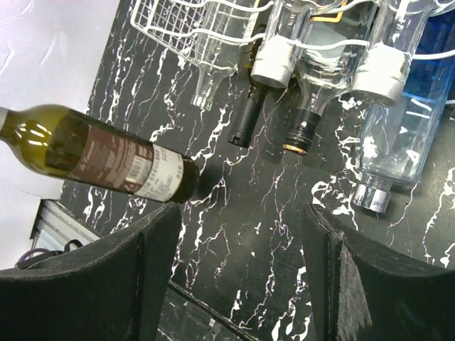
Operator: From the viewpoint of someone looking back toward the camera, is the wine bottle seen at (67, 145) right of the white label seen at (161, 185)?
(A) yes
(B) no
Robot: A
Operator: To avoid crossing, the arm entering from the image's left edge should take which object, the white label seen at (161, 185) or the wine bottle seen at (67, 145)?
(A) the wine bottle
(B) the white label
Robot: A
